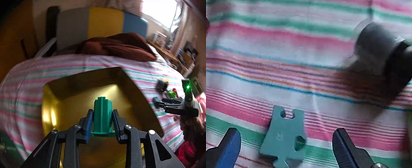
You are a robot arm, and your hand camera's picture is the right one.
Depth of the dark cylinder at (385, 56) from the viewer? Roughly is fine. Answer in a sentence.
The dark cylinder at (385, 56) sits 141 mm from the camera.
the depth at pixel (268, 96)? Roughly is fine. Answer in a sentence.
From where the picture was taken, pixel (268, 96) is about 165 mm away.
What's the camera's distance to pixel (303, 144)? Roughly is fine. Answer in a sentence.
Along the camera's viewing axis, pixel (303, 144) is 136 mm out.
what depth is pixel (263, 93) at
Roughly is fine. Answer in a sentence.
The picture puts pixel (263, 93) at a depth of 167 mm.
